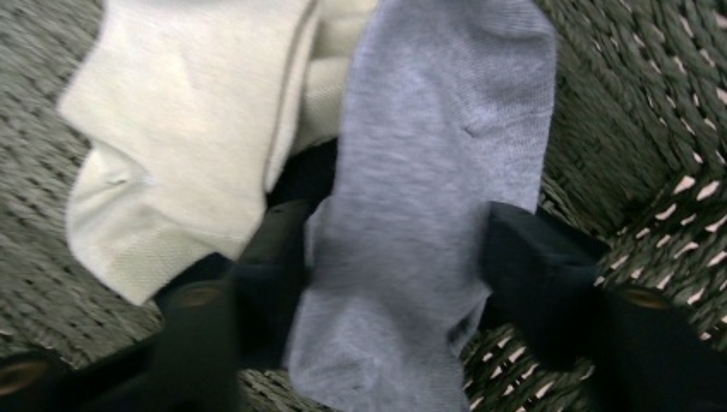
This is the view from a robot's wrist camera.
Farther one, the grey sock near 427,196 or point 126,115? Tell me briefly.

The more distant is point 126,115.

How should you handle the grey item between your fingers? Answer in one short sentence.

Pinch the soft fabric firmly and lift it slowly so it doesn't drag the items beside it along.

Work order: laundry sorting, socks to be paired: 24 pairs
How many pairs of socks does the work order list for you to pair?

24 pairs

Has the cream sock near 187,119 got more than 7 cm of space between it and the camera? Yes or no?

Yes

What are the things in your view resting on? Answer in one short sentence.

They are resting on a dark, woven, wicker-like surface with small gaps in it.

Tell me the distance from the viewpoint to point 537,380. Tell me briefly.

I'd estimate 13.2 cm.

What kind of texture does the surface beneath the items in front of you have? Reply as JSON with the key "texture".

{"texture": "woven"}

